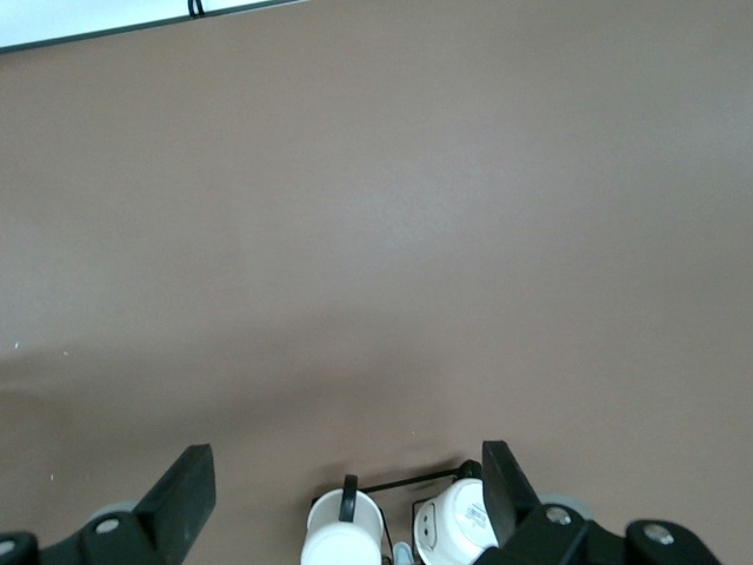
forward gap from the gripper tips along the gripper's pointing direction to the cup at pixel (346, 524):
31.2 cm
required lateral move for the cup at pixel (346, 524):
Left
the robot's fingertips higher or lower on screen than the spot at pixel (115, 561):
Higher
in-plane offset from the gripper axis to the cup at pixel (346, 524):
Left: 2.3 cm; down: 24.4 cm
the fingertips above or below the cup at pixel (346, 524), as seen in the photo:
Above
